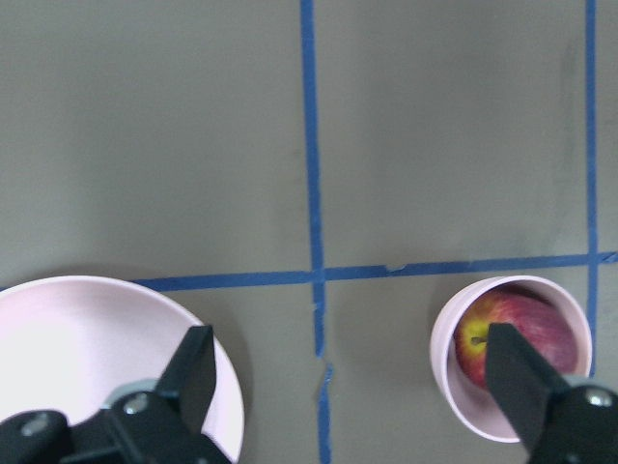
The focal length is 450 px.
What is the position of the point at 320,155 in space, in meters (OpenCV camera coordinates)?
(0.002, -0.055, 0.331)

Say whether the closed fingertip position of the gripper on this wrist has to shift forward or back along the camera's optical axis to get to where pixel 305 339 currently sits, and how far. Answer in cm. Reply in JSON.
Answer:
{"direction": "forward", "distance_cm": 17.9}

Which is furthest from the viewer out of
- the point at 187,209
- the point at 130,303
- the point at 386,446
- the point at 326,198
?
the point at 386,446

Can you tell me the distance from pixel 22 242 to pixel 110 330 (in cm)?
8.0

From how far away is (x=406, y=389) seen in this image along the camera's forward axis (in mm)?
359

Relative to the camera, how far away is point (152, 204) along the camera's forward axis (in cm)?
30.9

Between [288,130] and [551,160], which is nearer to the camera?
[288,130]

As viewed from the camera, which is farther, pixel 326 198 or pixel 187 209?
pixel 326 198

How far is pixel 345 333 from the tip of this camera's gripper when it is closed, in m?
0.190

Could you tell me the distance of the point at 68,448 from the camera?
0.311 ft

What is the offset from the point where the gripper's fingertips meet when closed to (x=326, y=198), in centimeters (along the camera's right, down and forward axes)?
(-0.4, -6.2, 17.5)

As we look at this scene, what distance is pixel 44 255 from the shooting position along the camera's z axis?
0.297 m

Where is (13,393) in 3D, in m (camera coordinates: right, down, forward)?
(-0.197, 0.106, 0.291)

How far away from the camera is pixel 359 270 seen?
1.128ft

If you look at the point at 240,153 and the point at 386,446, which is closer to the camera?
the point at 240,153

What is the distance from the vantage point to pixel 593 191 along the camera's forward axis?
384 mm

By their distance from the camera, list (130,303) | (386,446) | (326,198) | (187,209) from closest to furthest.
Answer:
(130,303), (187,209), (326,198), (386,446)

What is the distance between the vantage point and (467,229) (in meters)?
0.361

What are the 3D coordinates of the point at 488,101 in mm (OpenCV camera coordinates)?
(135, -101, 357)

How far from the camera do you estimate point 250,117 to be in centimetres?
31.8

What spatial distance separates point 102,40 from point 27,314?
0.601 feet

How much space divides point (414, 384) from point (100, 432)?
0.995 feet

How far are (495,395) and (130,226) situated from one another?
25.3cm

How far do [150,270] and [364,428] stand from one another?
0.667 ft

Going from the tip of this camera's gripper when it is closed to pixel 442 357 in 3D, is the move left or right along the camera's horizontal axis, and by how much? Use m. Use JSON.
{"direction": "right", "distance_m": 0.073}

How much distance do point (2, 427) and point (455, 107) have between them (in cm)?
33.9

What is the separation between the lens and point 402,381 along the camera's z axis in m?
0.358
